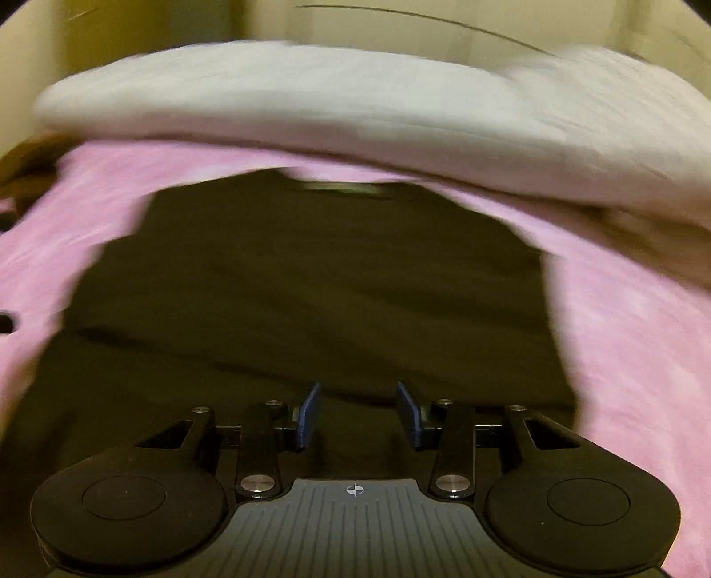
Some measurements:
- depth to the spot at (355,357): 22.3 centimetres
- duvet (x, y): (289,98)
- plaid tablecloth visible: no
